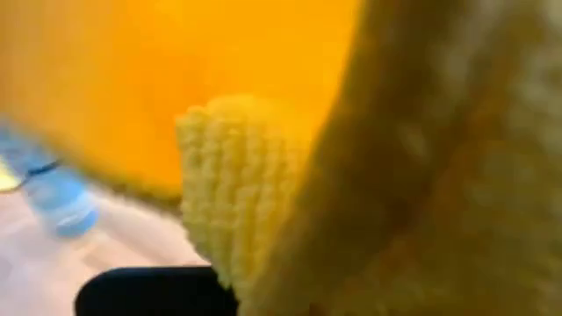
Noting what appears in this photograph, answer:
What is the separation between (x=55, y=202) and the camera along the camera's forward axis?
34.7cm

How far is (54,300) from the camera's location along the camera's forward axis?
0.33 meters

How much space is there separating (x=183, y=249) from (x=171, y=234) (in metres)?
0.03

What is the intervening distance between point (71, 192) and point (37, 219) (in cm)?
11.2

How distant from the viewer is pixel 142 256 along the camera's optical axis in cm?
38.9

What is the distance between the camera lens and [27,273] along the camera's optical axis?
1.153 ft

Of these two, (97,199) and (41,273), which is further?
(97,199)

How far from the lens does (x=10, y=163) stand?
296 mm

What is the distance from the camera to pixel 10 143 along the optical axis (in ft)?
0.93

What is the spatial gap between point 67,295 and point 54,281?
0.03 meters

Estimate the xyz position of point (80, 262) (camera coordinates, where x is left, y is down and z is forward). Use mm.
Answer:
(271, 136, 370)

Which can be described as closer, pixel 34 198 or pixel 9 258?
pixel 34 198

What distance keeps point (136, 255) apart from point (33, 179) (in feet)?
0.50

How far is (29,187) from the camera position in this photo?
319 millimetres

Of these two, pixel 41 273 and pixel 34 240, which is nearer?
pixel 41 273

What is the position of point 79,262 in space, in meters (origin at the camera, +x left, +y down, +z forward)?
(0.272, 0.136, 0.370)

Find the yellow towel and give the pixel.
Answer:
(369,158)

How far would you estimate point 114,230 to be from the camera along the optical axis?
412 mm
